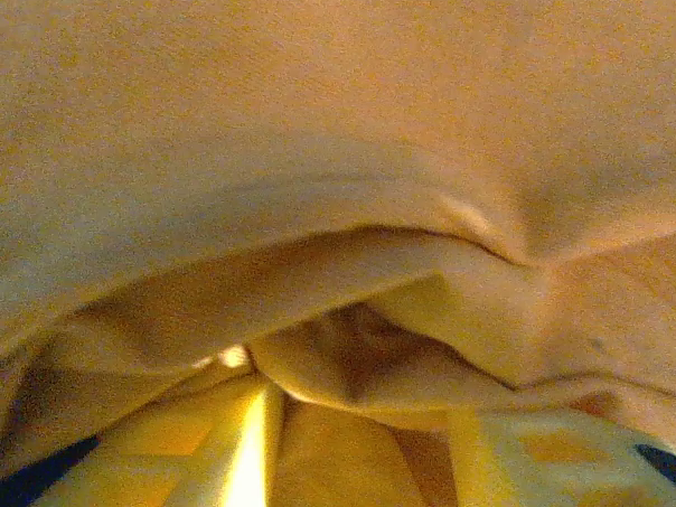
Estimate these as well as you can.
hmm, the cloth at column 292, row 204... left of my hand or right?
Left, no doubt.

